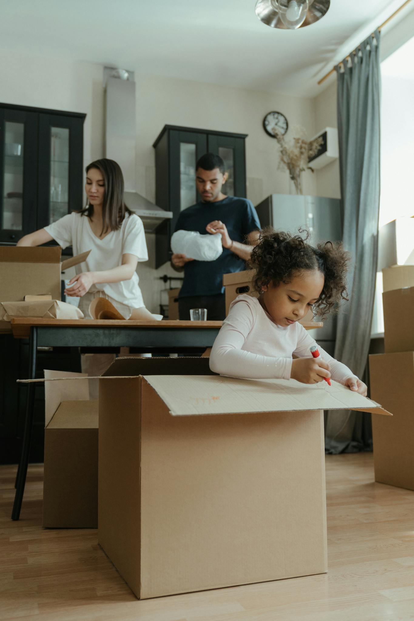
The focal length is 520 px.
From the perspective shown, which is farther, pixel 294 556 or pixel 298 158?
pixel 298 158

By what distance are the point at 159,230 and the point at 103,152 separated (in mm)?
712

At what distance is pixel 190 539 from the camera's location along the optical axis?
0.98 meters

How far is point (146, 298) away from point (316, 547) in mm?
2930

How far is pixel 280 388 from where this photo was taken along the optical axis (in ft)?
3.39

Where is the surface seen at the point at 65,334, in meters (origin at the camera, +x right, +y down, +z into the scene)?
(-0.45, 0.08, 1.67)

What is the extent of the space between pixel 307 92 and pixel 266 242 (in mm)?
3529

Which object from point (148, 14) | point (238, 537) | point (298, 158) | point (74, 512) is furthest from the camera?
point (298, 158)

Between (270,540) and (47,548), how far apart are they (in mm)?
609

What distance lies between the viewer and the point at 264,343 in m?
1.29

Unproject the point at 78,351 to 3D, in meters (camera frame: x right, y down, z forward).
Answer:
(-0.73, 0.23, 2.95)

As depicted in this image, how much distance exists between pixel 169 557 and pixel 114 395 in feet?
1.21

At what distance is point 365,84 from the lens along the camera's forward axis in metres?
3.48

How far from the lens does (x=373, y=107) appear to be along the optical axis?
3387 mm

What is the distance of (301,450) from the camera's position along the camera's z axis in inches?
42.9

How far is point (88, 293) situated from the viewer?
2.16 metres

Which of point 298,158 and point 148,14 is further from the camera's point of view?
point 298,158

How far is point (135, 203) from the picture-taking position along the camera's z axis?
11.9 ft

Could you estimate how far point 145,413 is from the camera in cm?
98

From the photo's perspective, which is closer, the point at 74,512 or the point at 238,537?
the point at 238,537

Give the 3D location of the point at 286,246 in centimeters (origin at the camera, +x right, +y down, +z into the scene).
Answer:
(20, -16, 131)

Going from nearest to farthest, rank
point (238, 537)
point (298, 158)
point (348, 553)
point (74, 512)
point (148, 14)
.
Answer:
point (238, 537) → point (348, 553) → point (74, 512) → point (148, 14) → point (298, 158)

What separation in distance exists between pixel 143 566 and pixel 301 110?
13.8 feet
